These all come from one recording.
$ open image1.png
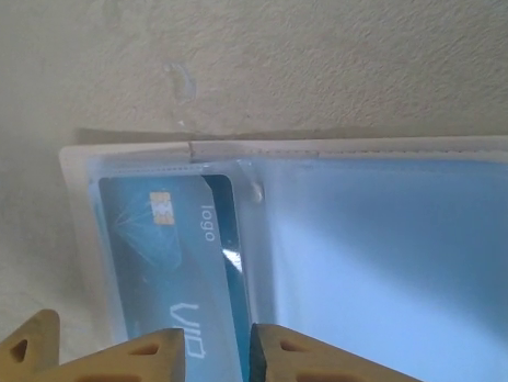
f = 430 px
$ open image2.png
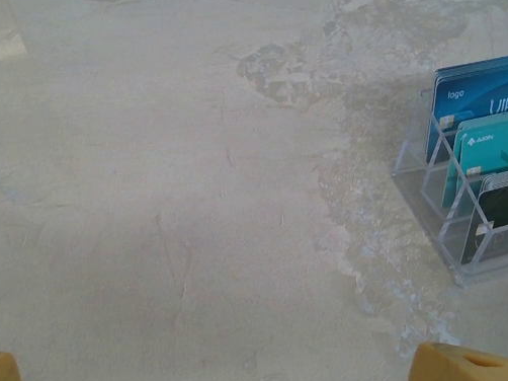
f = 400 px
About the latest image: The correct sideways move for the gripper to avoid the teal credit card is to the left.
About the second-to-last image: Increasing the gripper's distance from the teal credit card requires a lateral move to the right.
